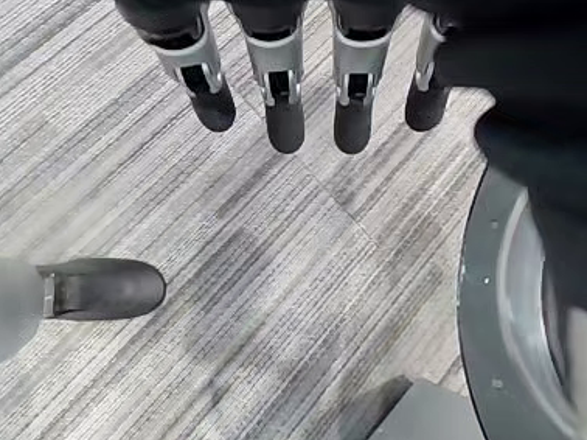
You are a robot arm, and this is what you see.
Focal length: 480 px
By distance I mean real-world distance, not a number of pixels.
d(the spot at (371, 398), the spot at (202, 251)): 28.5 cm
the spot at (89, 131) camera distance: 55.8 cm
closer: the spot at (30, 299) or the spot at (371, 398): the spot at (30, 299)
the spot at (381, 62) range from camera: 15.1 cm
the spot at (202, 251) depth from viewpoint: 56.6 cm
